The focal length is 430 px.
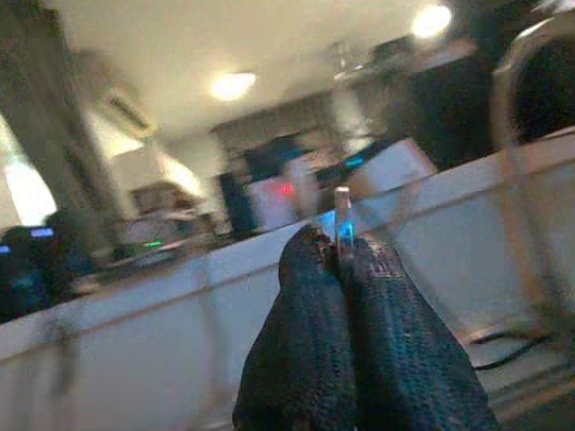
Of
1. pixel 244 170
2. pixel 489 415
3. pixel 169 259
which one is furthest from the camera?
pixel 244 170

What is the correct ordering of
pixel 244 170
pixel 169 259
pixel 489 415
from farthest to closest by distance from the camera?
pixel 244 170 > pixel 169 259 > pixel 489 415

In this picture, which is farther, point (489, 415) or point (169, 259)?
point (169, 259)

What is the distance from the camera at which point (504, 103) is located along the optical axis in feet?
1.408

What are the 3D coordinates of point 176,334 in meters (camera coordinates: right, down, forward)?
(-0.124, 0.134, 0.481)

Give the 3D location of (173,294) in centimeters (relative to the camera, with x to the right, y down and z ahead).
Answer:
(-12.6, 8.8, 47.7)

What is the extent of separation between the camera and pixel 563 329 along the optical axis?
0.442 metres

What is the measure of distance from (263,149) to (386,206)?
175 millimetres

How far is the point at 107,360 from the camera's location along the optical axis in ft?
1.578

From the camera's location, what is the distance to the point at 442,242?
49.5 cm

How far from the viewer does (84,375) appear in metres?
0.481

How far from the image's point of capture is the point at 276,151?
544mm

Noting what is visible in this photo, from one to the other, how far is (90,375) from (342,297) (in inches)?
19.52

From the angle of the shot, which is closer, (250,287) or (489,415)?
(489,415)

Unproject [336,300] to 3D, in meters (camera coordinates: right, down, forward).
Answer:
(0.008, 0.014, 0.071)

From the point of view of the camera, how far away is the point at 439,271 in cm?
49.8

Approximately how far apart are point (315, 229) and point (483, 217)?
0.454 m

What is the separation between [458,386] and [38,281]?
58.8 cm

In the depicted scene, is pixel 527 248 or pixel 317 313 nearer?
pixel 317 313

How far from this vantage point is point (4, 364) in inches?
18.91

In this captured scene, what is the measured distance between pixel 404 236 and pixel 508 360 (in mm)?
187

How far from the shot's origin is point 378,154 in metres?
0.474

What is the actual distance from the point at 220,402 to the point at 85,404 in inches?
5.92
